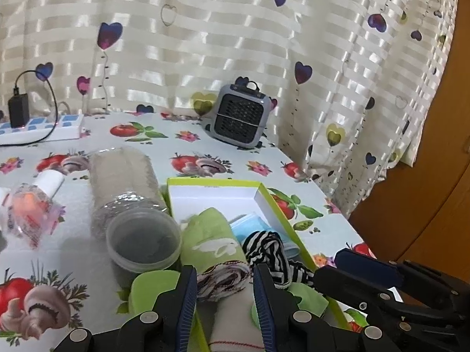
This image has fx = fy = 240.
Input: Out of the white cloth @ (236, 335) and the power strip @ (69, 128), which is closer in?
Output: white cloth
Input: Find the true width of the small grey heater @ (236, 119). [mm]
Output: 122
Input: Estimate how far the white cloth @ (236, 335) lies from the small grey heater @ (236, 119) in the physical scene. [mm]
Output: 435
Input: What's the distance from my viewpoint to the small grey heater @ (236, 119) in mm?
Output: 487
